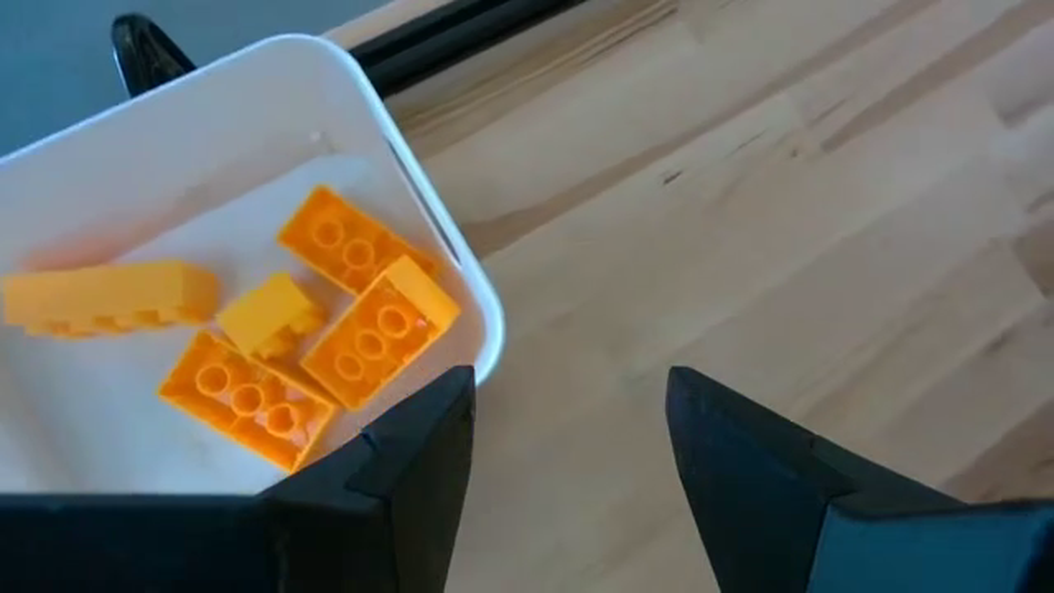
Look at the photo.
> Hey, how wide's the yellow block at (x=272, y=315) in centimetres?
About 3cm.
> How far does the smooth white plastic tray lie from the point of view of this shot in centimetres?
About 22cm.
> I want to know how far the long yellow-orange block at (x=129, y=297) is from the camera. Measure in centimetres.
About 21cm.
